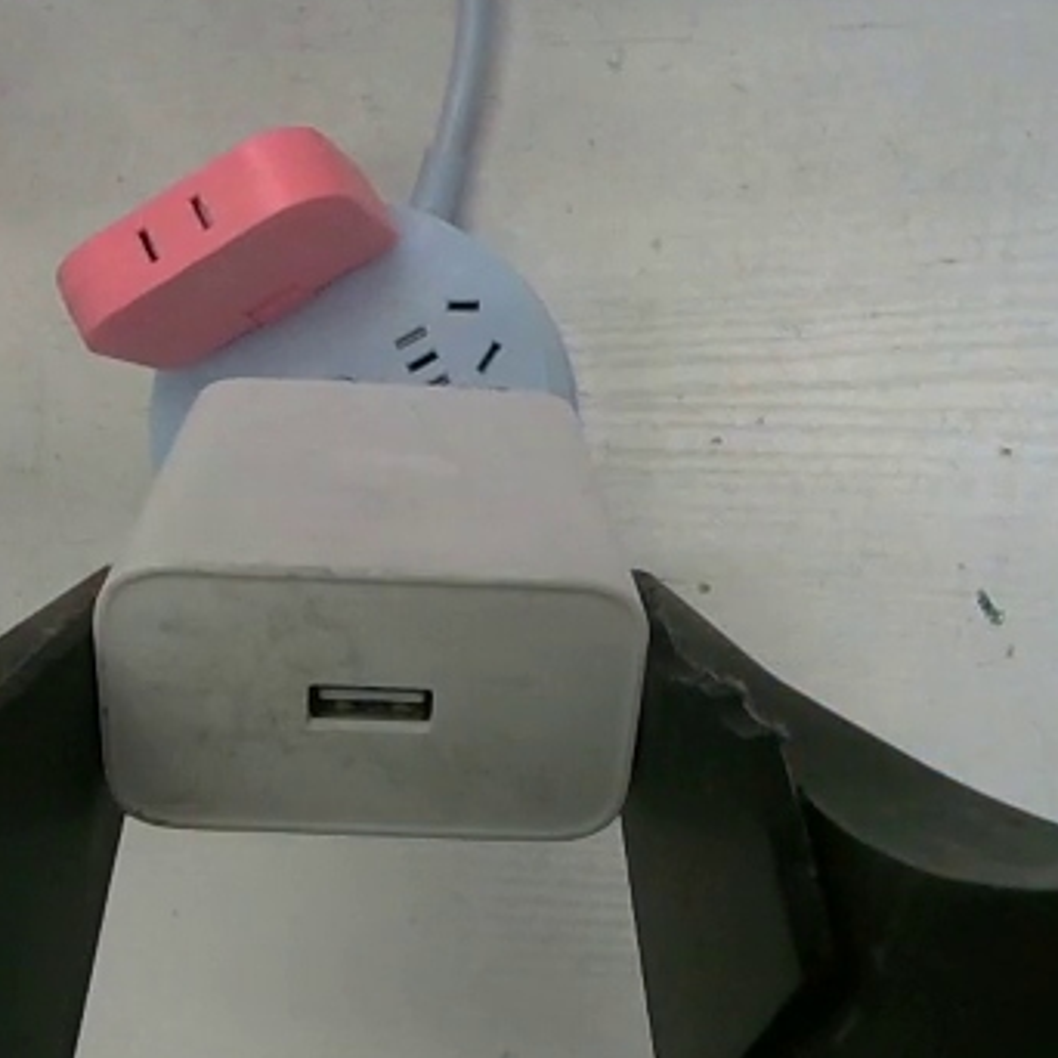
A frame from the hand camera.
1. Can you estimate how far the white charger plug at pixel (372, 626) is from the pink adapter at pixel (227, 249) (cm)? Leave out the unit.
14.0
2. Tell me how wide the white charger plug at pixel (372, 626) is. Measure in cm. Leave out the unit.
5.2
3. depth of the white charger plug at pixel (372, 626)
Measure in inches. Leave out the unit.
4.5
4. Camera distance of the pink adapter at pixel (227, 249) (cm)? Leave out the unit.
23.7
